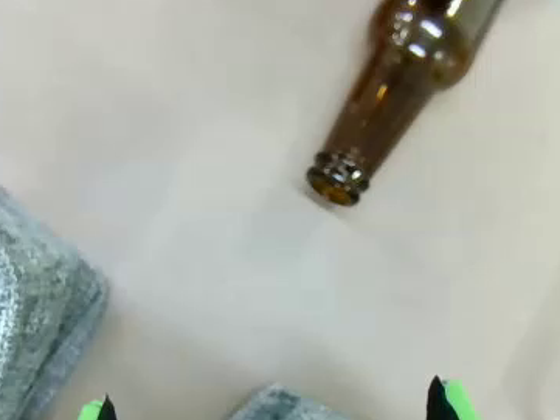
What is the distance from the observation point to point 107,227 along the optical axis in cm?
21.9

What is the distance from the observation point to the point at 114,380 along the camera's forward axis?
207 millimetres

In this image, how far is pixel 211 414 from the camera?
208 millimetres

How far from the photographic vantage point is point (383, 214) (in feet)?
0.78

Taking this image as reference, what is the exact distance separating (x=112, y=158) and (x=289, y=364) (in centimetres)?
11.1

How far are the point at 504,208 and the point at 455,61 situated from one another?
7.2 cm

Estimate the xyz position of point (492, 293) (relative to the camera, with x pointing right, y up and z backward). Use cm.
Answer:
(9.5, -3.6, -23.8)

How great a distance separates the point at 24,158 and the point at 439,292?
18.6 centimetres

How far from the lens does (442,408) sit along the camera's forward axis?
12.7 centimetres

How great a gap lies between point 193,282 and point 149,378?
4.2 cm

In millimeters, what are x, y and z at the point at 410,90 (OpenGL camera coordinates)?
(58, 54, -244)

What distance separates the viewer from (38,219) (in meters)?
0.21

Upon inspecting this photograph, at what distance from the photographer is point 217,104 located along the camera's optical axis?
23.8cm

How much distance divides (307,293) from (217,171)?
0.06m

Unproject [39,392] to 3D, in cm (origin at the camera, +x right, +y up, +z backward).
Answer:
(-9.5, -7.0, -19.9)

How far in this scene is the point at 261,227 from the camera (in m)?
0.23

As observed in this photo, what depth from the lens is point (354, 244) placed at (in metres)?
0.23

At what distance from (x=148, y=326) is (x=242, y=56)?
123 millimetres
